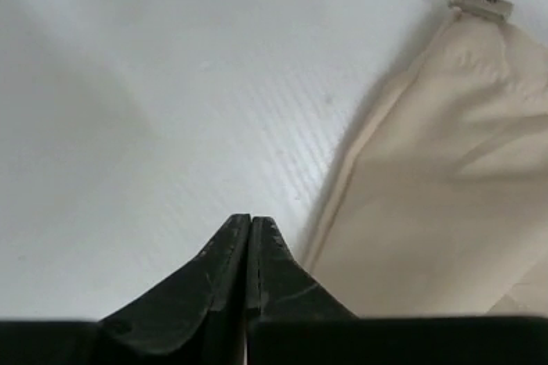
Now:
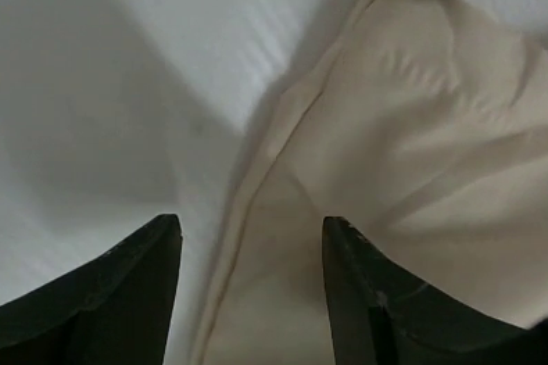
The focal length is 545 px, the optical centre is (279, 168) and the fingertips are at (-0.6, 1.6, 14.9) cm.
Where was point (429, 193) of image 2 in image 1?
[487, 147]
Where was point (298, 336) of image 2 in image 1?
[390, 245]
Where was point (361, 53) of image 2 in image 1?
[443, 55]
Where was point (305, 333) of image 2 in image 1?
[397, 242]
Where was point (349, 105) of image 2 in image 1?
[433, 91]
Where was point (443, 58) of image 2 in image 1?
[498, 59]
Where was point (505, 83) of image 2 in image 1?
[539, 76]
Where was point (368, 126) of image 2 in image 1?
[445, 103]
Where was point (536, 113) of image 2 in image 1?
out of view
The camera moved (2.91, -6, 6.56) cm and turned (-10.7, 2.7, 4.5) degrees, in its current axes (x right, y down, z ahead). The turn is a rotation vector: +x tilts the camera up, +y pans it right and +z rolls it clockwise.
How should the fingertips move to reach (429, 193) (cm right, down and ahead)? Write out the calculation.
Match in image 1: (487, 147)
Lens distortion: small
Without the rotation = (487, 147) rotated by (10.7, -2.7, -4.5) degrees = (457, 29)
Shift in y = 29 - 193 = -164 px
Pixels from centre = 29 - 168 = -139 px
Depth = (focal length · move down - pixels from centre · move ahead) / shift = (545 · (-6) - (-139) · 6.56) / (-164) = (-3270 - (-911.84)) / (-164) = -2358.16 / (-164) = 14.4 cm
Right of the camera = (x - centre x) · depth / focal length = (429 - 279) · 14.4 / 545 = 4.0 cm
Down from the camera = (y - centre y) · depth / focal length = (193 - 168) · 14.4 / 545 = 0.7 cm
Offset = (right, down, depth) - fingertips = (4.0, 0.7, 14.4) - (-0.6, 1.6, 14.9) = (4.6, -0.9, -0.5) cm
Between the fingers? maybe
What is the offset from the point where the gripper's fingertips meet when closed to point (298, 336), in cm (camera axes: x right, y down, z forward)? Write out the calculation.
Match in image 1: (390, 245)
Lens distortion: small
Without the rotation = (390, 245) rotated by (10.7, -2.7, -4.5) degrees = (364, 135)
Shift in y = 135 - 336 = -201 px
Pixels from centre = 135 - 168 = -33 px
Depth = (focal length · move down - pixels from centre · move ahead) / shift = (545 · (-6) - (-33) · 6.56) / (-201) = (-3270 - (-216.48)) / (-201) = -3053.52 / (-201) = 15.2 cm
Right of the camera = (x - centre x) · depth / focal length = (298 - 279) · 15.2 / 545 = 0.5 cm
Down from the camera = (y - centre y) · depth / focal length = (336 - 168) · 15.2 / 545 = 4.7 cm
Offset = (right, down, depth) - fingertips = (0.5, 4.7, 15.2) - (-0.6, 1.6, 14.9) = (1.1, 3.1, 0.3) cm
Between the fingers? no
